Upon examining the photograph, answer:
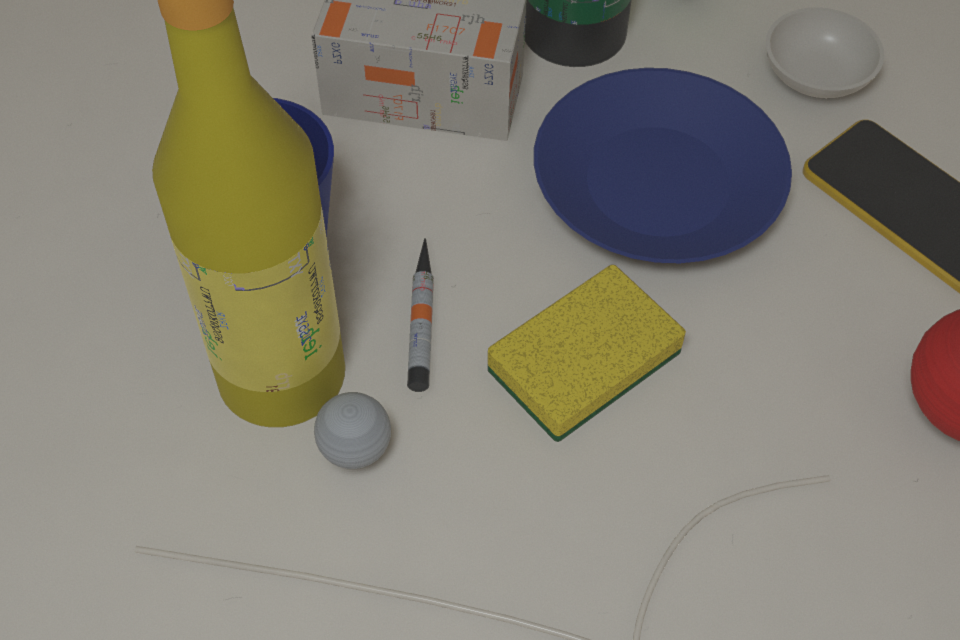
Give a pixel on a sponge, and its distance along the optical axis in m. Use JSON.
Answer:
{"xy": [585, 351], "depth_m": 0.740}

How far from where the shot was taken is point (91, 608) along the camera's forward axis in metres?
0.68

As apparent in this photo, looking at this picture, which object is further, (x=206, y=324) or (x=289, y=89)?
(x=289, y=89)

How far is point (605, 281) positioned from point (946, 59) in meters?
0.33

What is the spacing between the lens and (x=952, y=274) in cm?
79.2

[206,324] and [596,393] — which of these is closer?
[206,324]

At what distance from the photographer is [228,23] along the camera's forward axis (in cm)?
52.4

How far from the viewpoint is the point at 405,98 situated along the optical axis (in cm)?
84.6

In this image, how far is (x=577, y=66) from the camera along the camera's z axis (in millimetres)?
902

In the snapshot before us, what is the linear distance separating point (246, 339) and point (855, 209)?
1.328ft

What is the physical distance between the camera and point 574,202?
0.82 metres

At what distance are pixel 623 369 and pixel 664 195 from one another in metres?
0.15

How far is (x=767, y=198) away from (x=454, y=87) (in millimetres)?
213

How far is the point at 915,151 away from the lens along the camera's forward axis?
33.43 inches

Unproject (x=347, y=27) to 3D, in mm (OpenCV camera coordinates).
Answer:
(-85, -187, 818)

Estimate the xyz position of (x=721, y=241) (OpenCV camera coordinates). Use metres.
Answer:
(0.150, -0.049, 0.795)

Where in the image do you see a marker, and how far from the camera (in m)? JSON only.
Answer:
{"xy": [421, 324], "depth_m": 0.763}

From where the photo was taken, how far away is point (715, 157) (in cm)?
85.1
